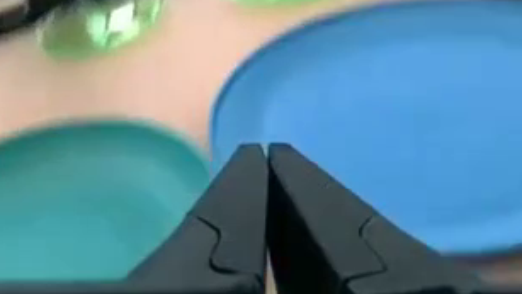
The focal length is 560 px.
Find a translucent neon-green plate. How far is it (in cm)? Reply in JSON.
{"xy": [90, 29], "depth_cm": 60.2}
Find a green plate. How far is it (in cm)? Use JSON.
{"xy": [56, 206], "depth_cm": 36.5}
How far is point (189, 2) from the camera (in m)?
0.608
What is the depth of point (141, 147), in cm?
36.8
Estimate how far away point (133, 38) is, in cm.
56.7
